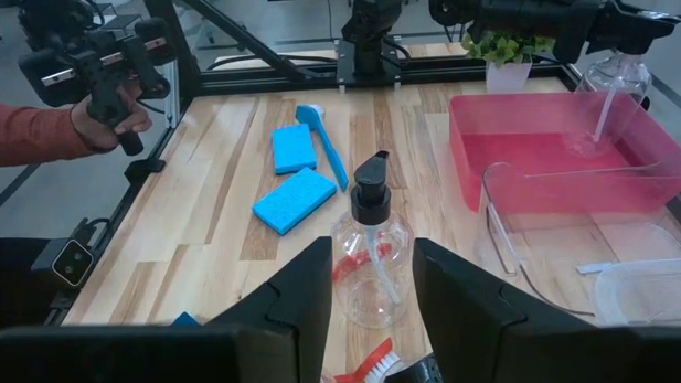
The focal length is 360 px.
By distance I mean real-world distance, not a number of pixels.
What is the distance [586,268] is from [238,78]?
0.631 metres

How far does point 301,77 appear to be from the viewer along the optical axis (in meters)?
0.670

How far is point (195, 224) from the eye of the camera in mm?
464

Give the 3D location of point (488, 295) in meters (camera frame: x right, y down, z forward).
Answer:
(0.029, 0.020, 0.069)

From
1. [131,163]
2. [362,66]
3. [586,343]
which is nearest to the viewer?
[586,343]

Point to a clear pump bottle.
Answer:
[607, 95]

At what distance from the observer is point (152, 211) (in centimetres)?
48.7

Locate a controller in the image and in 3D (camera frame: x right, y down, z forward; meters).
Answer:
(108,95), at (-0.250, -0.104, 0.385)

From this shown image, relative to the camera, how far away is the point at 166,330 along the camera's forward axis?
0.035 meters

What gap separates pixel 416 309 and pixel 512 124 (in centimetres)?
32.6

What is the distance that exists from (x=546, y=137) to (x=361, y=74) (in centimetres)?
32.5

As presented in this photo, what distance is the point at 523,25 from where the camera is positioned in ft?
1.373

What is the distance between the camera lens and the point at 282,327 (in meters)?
0.057

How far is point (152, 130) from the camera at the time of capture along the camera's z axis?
618mm

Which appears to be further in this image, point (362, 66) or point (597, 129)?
point (362, 66)

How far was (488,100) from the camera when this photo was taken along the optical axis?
50.6 centimetres

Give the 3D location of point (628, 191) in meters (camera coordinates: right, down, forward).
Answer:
(0.321, 0.000, 0.397)

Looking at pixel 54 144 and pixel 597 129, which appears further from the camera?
pixel 597 129

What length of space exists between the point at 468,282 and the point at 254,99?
65.0cm
